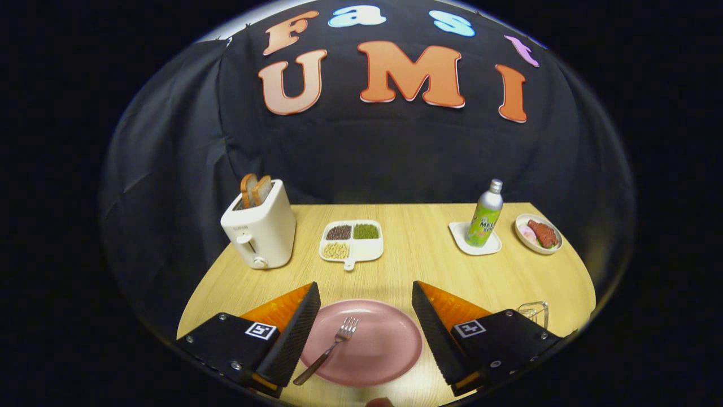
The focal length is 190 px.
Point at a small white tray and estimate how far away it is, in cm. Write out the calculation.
Location: (365, 247)
Opposite edges: (319, 247), (382, 243)
Span in pixels = sqrt((382 - 319)^2 + (247 - 243)^2) = 63 px
Real span: about 16.5 cm
Distance from the camera = focal length * real span / span in pixels = 190 * 16.5 / 63 = 49.8 cm
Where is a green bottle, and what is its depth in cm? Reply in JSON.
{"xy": [488, 210], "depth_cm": 35.3}
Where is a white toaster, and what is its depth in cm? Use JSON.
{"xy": [260, 226], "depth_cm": 32.8}
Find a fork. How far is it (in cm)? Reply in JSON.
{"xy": [345, 332], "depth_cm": 25.4}
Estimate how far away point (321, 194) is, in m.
0.80
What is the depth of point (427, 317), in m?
0.10
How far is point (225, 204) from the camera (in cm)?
74.7
